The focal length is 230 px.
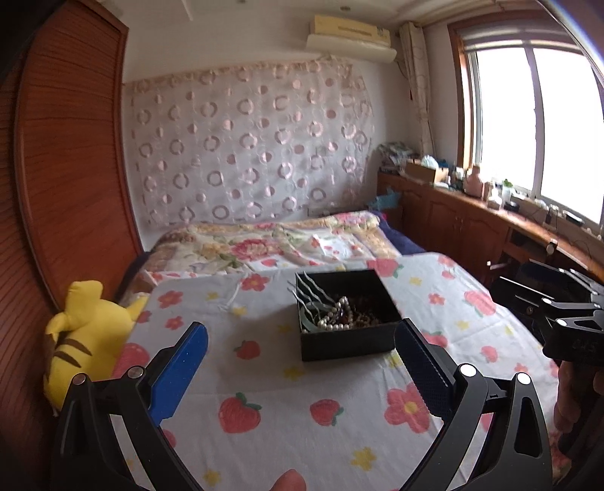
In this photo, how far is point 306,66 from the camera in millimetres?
1568

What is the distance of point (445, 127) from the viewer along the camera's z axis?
1.564 metres

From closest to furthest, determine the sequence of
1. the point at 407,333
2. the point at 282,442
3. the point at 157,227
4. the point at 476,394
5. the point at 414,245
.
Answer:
the point at 476,394, the point at 407,333, the point at 282,442, the point at 414,245, the point at 157,227

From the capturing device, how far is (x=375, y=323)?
1.043 feet

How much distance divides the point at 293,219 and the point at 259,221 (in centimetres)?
32.7

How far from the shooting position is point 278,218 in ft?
7.225

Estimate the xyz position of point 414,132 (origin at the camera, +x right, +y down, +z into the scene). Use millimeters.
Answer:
(1156, -1276, 1919)

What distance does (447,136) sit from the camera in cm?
158.5

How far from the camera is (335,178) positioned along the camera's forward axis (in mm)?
2116

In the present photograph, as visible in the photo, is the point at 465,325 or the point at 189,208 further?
the point at 189,208

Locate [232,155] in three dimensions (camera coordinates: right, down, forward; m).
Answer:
(-0.598, -0.889, 1.829)

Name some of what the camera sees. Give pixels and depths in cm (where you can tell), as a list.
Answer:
- pearl strand [336,321]
- green bangle [308,321]
- wooden cabinet [472,223]: 117.9 cm
- black open jewelry box [349,342]: 26.0 cm
- yellow plush toy [83,332]
- flowered quilt [272,246]: 120.7 cm

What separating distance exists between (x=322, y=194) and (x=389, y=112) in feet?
3.763

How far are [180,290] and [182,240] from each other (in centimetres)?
89.8

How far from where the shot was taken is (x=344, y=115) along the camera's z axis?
6.057ft

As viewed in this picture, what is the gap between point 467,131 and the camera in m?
1.382

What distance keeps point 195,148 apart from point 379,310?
201.0 centimetres

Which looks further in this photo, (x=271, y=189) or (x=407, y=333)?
(x=271, y=189)
